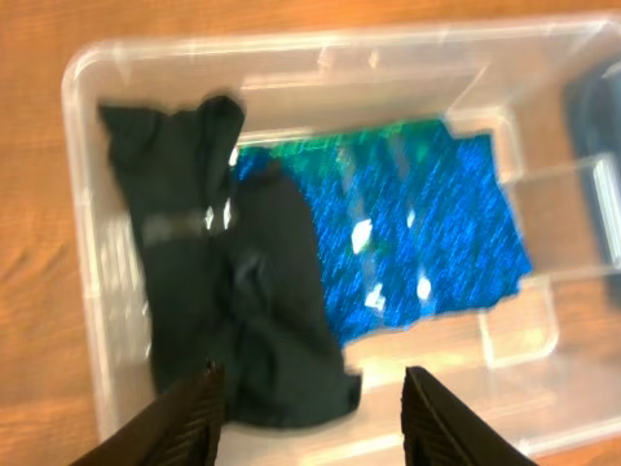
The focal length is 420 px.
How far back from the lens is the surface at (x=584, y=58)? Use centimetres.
Roughly 31.5cm.
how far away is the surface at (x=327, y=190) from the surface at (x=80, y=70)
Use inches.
It comes to 7.1in.
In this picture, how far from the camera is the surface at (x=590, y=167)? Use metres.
The depth is 0.335m.
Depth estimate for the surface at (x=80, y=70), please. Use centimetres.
23.5cm, roughly.
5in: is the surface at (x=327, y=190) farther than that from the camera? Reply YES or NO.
YES
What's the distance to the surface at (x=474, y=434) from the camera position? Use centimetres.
I'd estimate 6.3cm.
